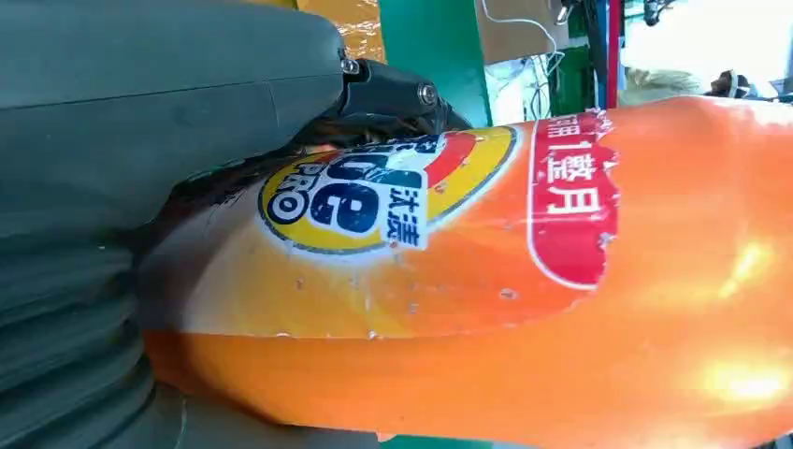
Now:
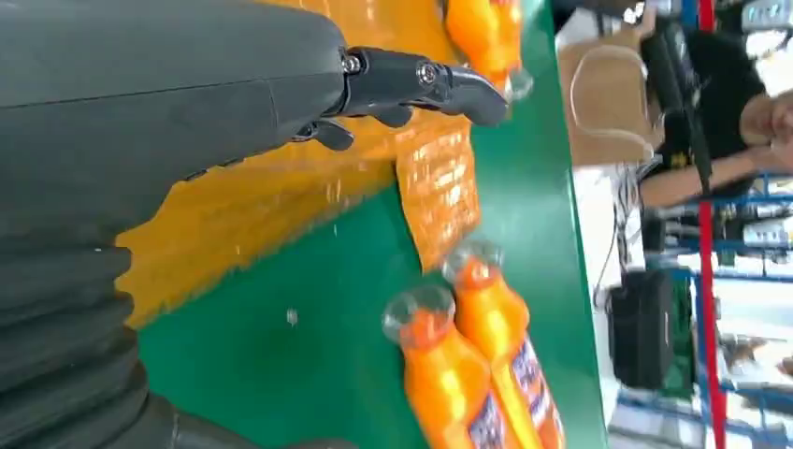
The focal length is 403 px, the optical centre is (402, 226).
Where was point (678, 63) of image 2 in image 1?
out of view
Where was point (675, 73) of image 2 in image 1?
out of view
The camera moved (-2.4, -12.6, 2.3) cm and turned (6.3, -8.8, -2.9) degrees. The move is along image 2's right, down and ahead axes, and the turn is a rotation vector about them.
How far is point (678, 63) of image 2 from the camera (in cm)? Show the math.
In image 1: out of view, so can't triangulate
Estimated depth ≈ 59.4 cm
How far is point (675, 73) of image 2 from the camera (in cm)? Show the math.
In image 1: out of view, so can't triangulate
Estimated depth ≈ 59.6 cm
